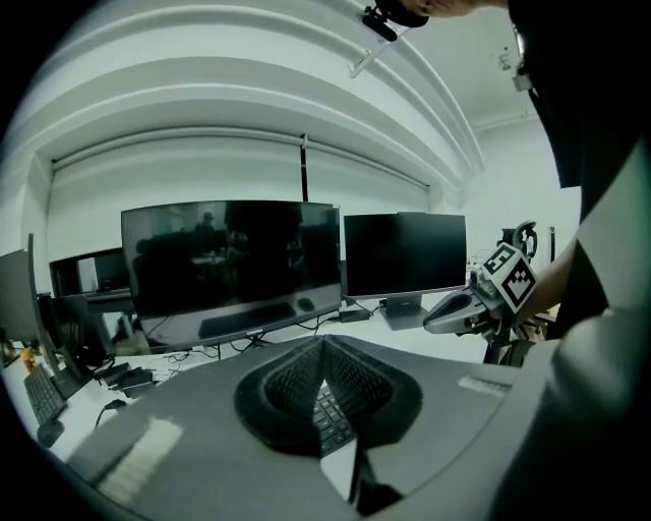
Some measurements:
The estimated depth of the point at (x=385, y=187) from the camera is 128 cm.
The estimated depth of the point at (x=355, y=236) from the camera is 56 cm.
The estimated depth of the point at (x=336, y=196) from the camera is 102 cm.
